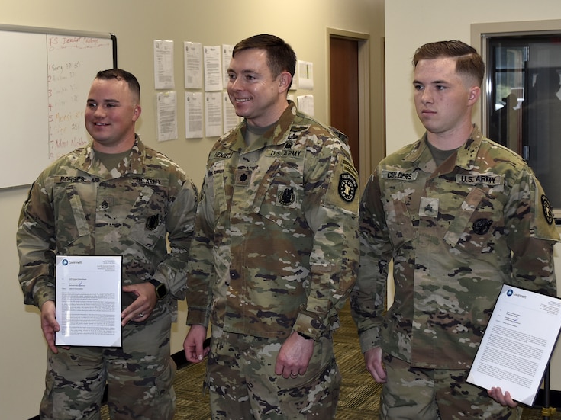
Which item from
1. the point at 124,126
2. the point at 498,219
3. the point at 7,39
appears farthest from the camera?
the point at 7,39

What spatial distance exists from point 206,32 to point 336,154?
311 centimetres

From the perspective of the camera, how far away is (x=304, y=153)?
7.49 feet

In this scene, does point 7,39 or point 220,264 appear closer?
point 220,264

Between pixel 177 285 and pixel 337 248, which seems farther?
pixel 177 285

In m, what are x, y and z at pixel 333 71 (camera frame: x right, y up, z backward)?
(0.49, 1.30, -7.19)

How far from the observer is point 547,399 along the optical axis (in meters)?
2.87

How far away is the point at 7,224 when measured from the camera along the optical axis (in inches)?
146

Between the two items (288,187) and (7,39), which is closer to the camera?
(288,187)

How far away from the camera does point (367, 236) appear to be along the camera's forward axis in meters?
2.39

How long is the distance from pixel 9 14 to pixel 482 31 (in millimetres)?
2295

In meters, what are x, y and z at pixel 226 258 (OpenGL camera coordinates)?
(-0.16, -0.15, -2.34)

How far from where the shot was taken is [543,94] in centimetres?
390

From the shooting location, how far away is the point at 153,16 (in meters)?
4.62

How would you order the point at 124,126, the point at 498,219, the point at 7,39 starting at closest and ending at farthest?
the point at 498,219, the point at 124,126, the point at 7,39

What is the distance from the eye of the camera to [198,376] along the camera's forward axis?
4654 millimetres

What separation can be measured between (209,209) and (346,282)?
1.79ft

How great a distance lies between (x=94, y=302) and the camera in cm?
258

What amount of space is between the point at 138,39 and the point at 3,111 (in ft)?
3.65

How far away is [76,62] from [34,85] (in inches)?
12.8

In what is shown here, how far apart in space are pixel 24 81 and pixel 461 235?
2459 mm

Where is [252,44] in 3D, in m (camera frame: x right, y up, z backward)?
(-0.09, 0.50, -2.34)

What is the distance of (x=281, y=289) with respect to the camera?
2275mm
